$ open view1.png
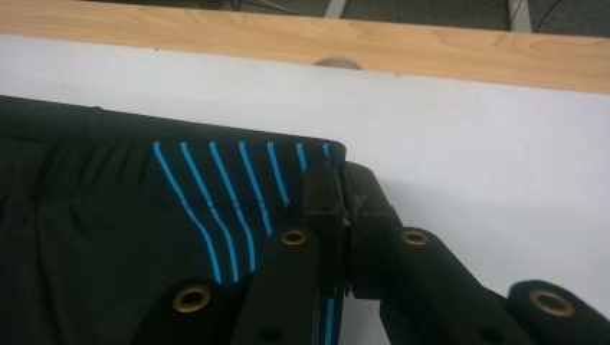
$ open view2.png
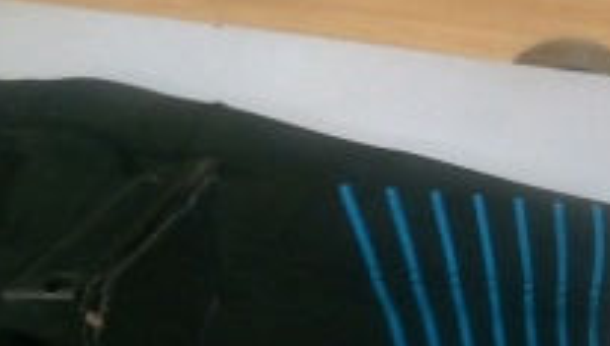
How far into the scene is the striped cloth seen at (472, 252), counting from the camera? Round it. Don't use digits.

Seven inches

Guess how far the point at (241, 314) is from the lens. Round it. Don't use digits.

Seven inches

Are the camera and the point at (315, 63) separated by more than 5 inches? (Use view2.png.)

Yes

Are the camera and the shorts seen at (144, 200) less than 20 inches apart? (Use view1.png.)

Yes

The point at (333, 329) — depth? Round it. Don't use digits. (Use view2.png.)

Seven inches

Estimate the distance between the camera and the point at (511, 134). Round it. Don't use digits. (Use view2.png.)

Eight inches

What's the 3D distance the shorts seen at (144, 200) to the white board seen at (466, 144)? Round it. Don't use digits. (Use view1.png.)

Eight inches

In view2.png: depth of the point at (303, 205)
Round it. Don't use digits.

Eight inches

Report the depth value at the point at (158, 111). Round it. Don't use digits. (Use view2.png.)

Ten inches

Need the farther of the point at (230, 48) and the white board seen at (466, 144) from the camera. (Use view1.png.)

The point at (230, 48)

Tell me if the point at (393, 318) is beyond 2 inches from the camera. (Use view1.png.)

Yes

